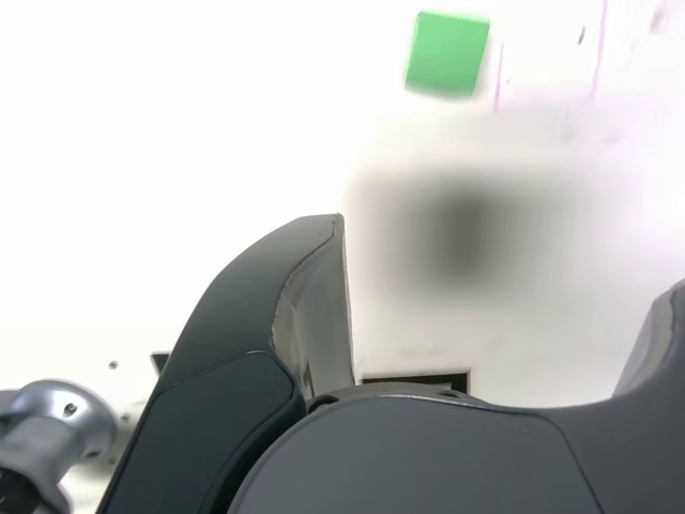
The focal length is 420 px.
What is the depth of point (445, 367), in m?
0.371
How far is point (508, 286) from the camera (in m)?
0.335
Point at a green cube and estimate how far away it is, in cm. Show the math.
Position in the image: (447, 45)
Edge pixels: (412, 48), (481, 61)
Size in pixels = √((481 - 412)² + (61 - 48)²) = 70 px
Physical size ≈ 3.9 cm
Distance from the camera = focal length × physical size / size in pixels = 420 × 3.9 / 70 = 23.4 cm
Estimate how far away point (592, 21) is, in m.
0.256
